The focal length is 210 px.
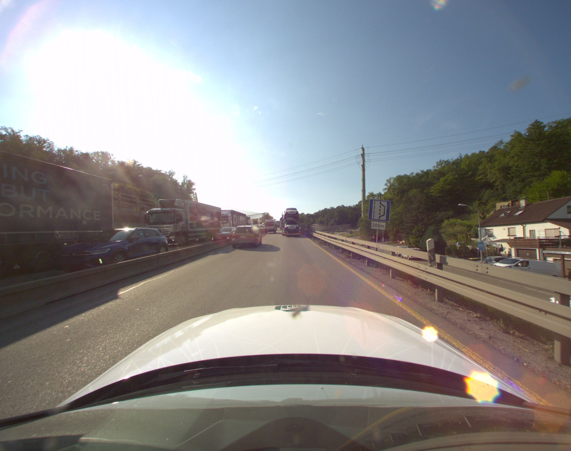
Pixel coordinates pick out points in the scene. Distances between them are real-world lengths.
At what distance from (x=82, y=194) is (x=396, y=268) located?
1256cm

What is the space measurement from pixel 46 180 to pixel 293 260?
9.77 meters

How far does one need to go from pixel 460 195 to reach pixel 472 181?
717 centimetres

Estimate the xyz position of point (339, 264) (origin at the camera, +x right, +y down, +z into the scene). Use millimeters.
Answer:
(1913, 1529, 8139)

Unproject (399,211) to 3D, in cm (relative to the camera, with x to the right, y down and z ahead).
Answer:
(3646, -421, 7049)

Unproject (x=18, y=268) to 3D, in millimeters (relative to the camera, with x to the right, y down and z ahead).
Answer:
(-8952, 1448, 7049)

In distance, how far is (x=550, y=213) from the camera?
84.2 feet

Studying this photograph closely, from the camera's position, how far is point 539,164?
40.0m

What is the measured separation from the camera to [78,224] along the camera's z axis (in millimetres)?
8988

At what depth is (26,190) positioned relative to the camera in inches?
285

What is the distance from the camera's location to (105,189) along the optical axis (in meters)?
10.4

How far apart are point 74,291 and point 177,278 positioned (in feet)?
7.22

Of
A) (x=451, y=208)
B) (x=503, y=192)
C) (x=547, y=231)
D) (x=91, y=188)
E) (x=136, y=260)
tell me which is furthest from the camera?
(x=451, y=208)

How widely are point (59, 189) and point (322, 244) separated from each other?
14.9 meters

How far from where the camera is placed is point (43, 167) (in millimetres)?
7826

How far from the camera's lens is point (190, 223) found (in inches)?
723

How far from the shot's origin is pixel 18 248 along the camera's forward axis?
24.5 feet

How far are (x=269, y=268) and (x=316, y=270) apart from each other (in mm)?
1690

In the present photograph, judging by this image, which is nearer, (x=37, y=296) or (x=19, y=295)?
(x=19, y=295)

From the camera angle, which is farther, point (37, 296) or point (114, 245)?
point (114, 245)

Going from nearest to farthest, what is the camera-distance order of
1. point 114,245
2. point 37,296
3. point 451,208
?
point 37,296 → point 114,245 → point 451,208

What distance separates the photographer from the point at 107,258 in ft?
23.6
